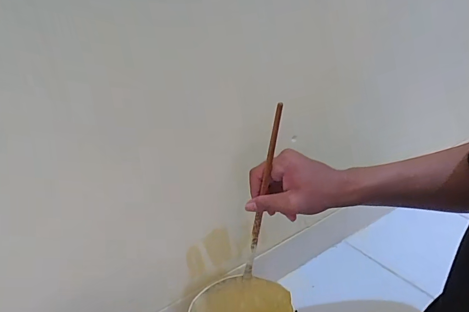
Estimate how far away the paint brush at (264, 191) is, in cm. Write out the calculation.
Edges: (281, 102), (246, 279)
Actual span across the view ≈ 23.7 cm
Span in pixels = √((281 - 246)² + (279 - 102)²) = 180 px
Focal length ≈ 350 px
Depth = focal length × actual span / span in pixels = 350 × 23.7 / 180 = 46.1 cm
